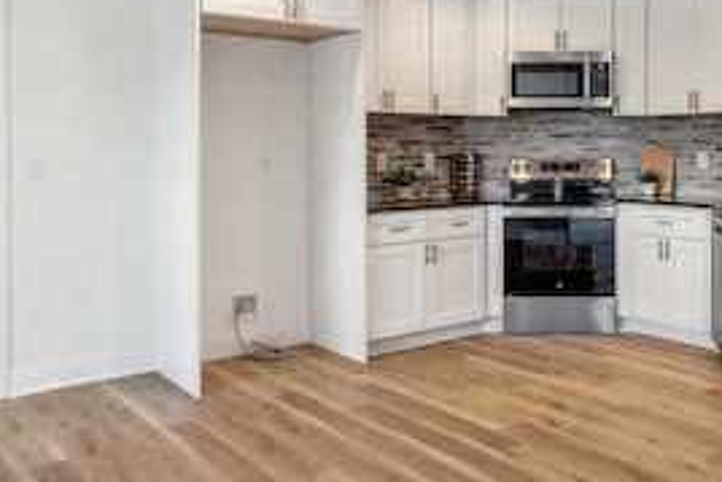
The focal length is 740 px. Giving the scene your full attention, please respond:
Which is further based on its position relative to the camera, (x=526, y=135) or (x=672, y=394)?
(x=526, y=135)

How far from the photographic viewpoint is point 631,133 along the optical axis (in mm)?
5140

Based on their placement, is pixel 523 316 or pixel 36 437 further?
pixel 523 316

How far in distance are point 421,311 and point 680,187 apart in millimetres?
2029

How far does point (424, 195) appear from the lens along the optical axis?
5.38 m

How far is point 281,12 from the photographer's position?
4122 mm

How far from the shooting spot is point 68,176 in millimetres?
4508

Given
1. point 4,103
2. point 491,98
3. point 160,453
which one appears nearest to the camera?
point 160,453

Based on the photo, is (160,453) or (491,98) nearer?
(160,453)

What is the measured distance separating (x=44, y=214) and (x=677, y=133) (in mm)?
3920

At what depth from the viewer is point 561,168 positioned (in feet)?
17.3

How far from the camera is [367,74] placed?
464 centimetres

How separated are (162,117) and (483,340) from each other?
236 cm

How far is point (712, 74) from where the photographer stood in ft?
14.1

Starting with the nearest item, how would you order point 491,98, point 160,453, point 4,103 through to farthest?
1. point 160,453
2. point 4,103
3. point 491,98

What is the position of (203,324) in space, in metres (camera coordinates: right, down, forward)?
(-0.86, 0.47, 4.91)

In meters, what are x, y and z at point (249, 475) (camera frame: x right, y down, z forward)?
(-0.38, 0.89, 3.21)

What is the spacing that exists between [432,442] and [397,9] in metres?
2.81

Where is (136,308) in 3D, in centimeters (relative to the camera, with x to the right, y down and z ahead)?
(-119, 35, 474)

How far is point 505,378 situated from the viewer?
4119 mm

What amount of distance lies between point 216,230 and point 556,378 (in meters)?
2.20

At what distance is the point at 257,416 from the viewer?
3873mm

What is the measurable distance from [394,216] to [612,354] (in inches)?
62.3
